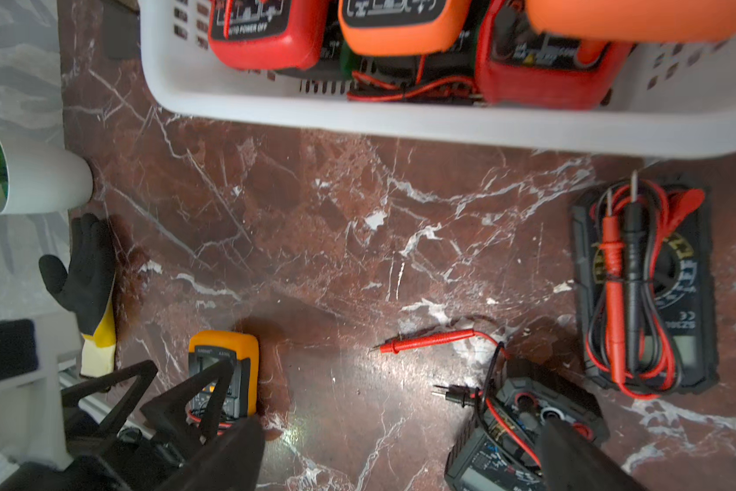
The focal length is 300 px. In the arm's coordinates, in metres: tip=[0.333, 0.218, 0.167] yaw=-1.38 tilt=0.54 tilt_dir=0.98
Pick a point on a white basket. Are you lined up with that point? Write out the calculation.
White basket: pixel (719, 115)
Going straight down, the gripper lands at: (475, 311)
Error right in the image: about 0.092 m
Error up in the image: about 0.096 m
Image right, in the arm's axes = (cos(yaw), sin(yaw)) = (cos(-1.38), sin(-1.38)) = (0.190, -0.982)
Image up, in the arm's axes = (-sin(yaw), cos(yaw)) = (0.982, 0.190)
Move = error right * image right + error up * image up = 0.092 * (0.190, -0.982) + 0.096 * (0.982, 0.190) = (0.112, -0.072) m
Target = tip + move = (0.333, 0.218) + (0.112, -0.072) = (0.445, 0.146) m
Length of the move = sqrt(0.112^2 + (-0.072)^2) = 0.133 m
Lined up (within 0.02 m)? 0.133 >= 0.02, so no
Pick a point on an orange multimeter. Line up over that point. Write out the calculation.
Orange multimeter: pixel (386, 26)
Going straight down, the gripper lands at: (475, 311)
Error right in the image: about -0.041 m
Error up in the image: about 0.166 m
Image right, in the arm's axes = (cos(yaw), sin(yaw)) = (cos(-1.38), sin(-1.38)) = (0.190, -0.982)
Image up, in the arm's axes = (-sin(yaw), cos(yaw)) = (0.982, 0.190)
Move = error right * image right + error up * image up = -0.041 * (0.190, -0.982) + 0.166 * (0.982, 0.190) = (0.155, 0.072) m
Target = tip + move = (0.333, 0.218) + (0.155, 0.072) = (0.488, 0.290) m
Length of the move = sqrt(0.155^2 + 0.072^2) = 0.171 m
Lined up to begin with (within 0.02 m)? 0.171 >= 0.02, so no
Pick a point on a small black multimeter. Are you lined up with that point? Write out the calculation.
Small black multimeter: pixel (505, 489)
Going straight down, the gripper lands at: (475, 311)
Error right in the image: about 0.030 m
Error up in the image: about -0.111 m
Image right, in the arm's axes = (cos(yaw), sin(yaw)) = (cos(-1.38), sin(-1.38)) = (0.190, -0.982)
Image up, in the arm's axes = (-sin(yaw), cos(yaw)) = (0.982, 0.190)
Move = error right * image right + error up * image up = 0.030 * (0.190, -0.982) + (-0.111) * (0.982, 0.190) = (-0.103, -0.051) m
Target = tip + move = (0.333, 0.218) + (-0.103, -0.051) = (0.230, 0.167) m
Length of the move = sqrt((-0.103)^2 + (-0.051)^2) = 0.115 m
Lined up (within 0.02 m)? 0.115 >= 0.02, so no
